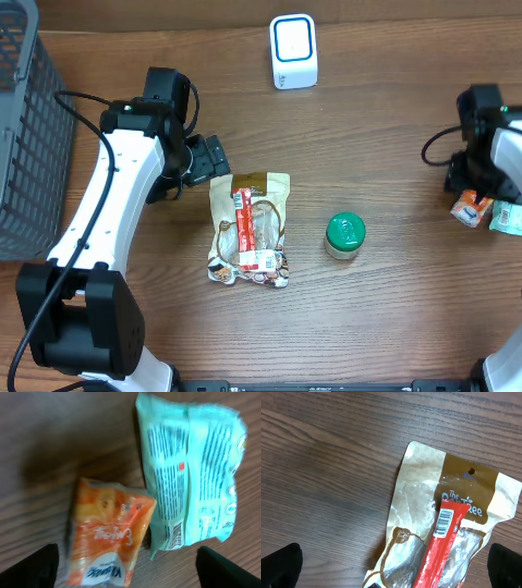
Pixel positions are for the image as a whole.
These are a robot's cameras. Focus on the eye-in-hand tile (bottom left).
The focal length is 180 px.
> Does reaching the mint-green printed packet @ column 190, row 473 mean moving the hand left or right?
Right
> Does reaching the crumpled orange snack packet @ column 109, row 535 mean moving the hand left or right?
Left
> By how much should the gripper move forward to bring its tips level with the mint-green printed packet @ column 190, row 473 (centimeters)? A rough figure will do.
5 cm
